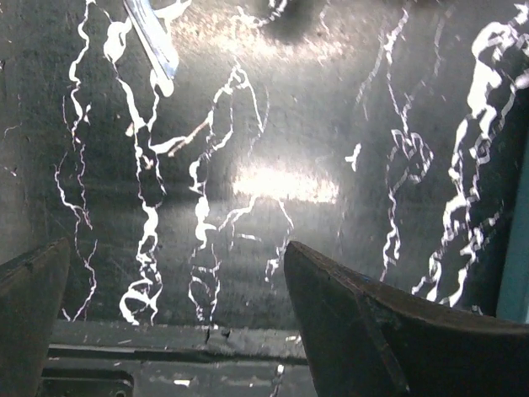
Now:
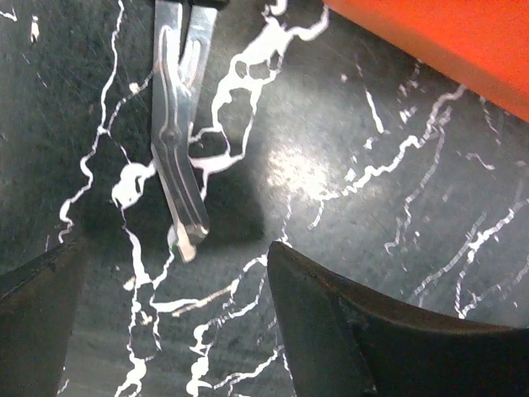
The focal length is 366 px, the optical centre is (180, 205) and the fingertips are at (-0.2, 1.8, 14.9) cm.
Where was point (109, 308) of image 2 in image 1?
[118, 157]
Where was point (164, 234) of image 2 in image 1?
[148, 78]
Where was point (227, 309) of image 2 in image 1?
[211, 142]
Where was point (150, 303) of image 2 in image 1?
[149, 146]
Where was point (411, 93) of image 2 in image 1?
out of view
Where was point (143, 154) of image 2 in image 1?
[121, 13]
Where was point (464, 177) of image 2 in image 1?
out of view
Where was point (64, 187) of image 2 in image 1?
[70, 51]
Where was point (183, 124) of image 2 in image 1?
out of view
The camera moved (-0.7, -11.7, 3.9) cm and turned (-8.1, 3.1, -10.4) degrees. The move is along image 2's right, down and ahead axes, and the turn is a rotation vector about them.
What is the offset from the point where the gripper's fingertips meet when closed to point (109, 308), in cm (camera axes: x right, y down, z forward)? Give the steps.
Match in image 1: (118, 157)
Lens distortion: small
Without the rotation = (118, 157) rotated by (8.1, -3.1, 10.4) degrees = (110, 90)
Parallax in y = 90 - 308 = -218 px
Pixels from centre = 90 - 205 = -115 px
Depth = (focal length · move down - pixels from centre · move ahead) / parallax = (366 · (-11.7) - (-115) · 3.9) / (-218) = (-4282.2 - (-448.5)) / (-218) = -3833.7 / (-218) = 17.6 cm
Right of the camera = (x - centre x) · depth / focal length = (109 - 180) · 17.6 / 366 = -3.4 cm
Down from the camera = (y - centre y) · depth / focal length = (308 - 205) · 17.6 / 366 = 5.0 cm
Offset = (right, down, depth) - fingertips = (-3.4, 5.0, 17.6) - (-0.2, 1.8, 14.9) = (-3.2, 3.2, 2.7) cm
If I closed now, would that point be between the fingertips? no
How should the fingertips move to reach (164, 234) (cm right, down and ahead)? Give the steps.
Match in image 1: (148, 78)
Lens distortion: small
Without the rotation = (148, 78) rotated by (8.1, -3.1, 10.4) degrees = (155, 10)
Parallax in y = 10 - 234 = -224 px
Pixels from centre = 10 - 205 = -195 px
Depth = (focal length · move down - pixels from centre · move ahead) / parallax = (366 · (-11.7) - (-195) · 3.9) / (-224) = (-4282.2 - (-760.5)) / (-224) = -3521.7 / (-224) = 15.7 cm
Right of the camera = (x - centre x) · depth / focal length = (164 - 180) · 15.7 / 366 = -0.7 cm
Down from the camera = (y - centre y) · depth / focal length = (234 - 205) · 15.7 / 366 = 1.2 cm
Offset = (right, down, depth) - fingertips = (-0.7, 1.2, 15.7) - (-0.2, 1.8, 14.9) = (-0.5, -0.6, 0.8) cm
If I closed now, would that point be between the fingertips? maybe
